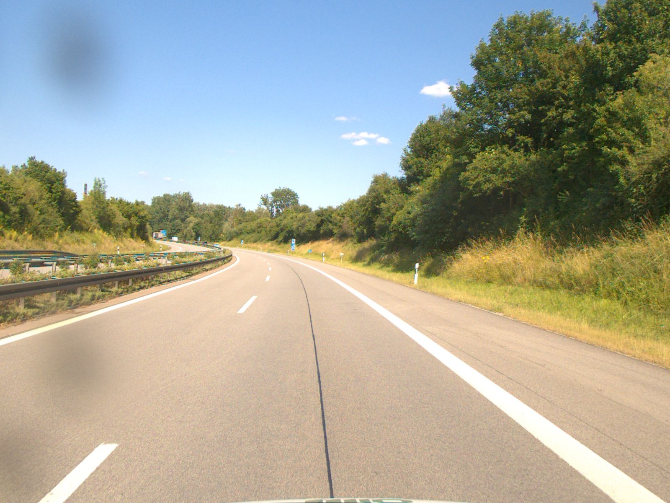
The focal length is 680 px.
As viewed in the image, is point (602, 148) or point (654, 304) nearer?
point (654, 304)

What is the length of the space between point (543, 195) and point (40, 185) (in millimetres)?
57113

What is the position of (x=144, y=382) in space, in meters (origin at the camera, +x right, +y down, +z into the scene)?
(-2.24, 1.46, 7.94)

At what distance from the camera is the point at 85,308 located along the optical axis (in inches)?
697

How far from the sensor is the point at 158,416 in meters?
6.22

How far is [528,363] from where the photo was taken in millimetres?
9306

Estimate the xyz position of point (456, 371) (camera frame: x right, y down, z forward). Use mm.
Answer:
(1544, 1459, 8660)

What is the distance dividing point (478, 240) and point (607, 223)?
600 inches

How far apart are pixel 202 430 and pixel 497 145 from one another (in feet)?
114

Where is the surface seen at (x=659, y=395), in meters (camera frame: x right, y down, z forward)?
(3.46, 1.46, 7.28)

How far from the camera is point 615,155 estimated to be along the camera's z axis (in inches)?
1086

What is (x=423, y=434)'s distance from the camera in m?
5.78

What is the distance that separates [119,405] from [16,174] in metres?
70.9

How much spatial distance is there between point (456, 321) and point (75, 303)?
9.94m

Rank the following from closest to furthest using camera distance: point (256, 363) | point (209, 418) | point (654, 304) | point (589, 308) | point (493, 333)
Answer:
point (209, 418) < point (256, 363) < point (493, 333) < point (654, 304) < point (589, 308)

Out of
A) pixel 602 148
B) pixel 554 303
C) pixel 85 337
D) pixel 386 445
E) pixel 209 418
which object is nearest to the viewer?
pixel 386 445

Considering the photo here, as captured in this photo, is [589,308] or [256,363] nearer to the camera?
[256,363]

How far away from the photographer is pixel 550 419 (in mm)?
6275

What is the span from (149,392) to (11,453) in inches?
90.9

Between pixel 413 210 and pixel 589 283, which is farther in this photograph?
pixel 413 210

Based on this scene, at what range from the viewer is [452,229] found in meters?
44.8

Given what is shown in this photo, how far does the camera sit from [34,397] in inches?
281

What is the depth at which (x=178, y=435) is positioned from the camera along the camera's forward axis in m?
5.68
